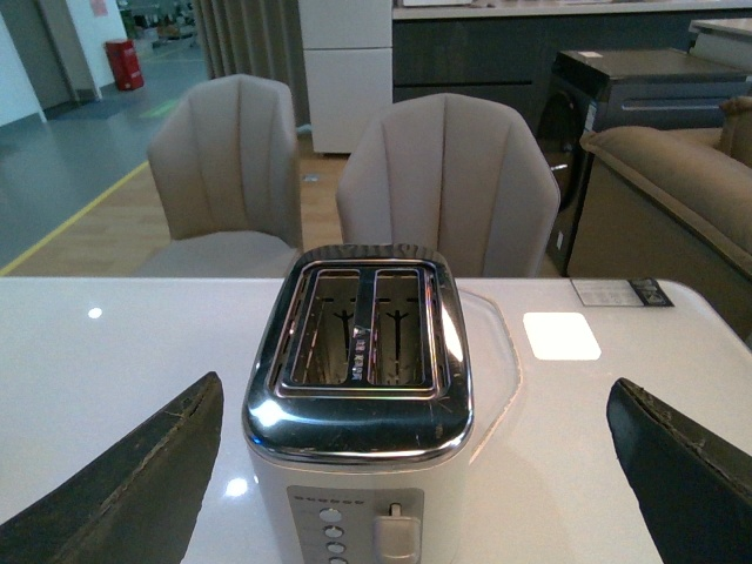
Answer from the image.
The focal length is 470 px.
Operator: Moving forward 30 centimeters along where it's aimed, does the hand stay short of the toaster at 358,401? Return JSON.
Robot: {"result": false}
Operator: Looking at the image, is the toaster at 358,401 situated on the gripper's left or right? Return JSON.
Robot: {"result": "left"}
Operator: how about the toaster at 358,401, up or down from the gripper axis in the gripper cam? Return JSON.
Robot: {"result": "down"}
